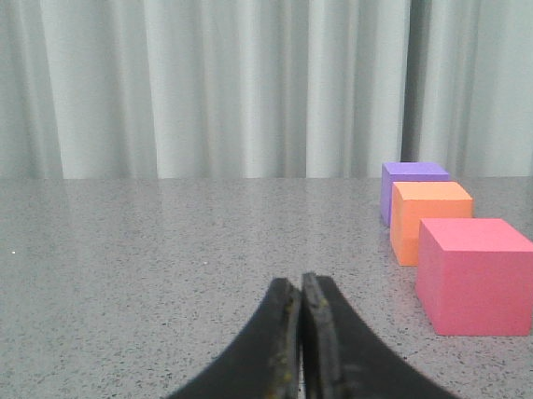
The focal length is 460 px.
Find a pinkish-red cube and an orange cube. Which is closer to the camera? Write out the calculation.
Pinkish-red cube: pixel (478, 272), depth ≈ 28.8 cm
Orange cube: pixel (415, 199), depth ≈ 38.7 cm
Comparison: 28.8 < 38.7
Closer to the camera: pinkish-red cube
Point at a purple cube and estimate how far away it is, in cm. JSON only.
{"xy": [395, 171], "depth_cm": 49.4}
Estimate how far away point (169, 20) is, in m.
0.66
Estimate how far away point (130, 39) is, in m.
0.69
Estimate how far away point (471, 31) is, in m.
0.69
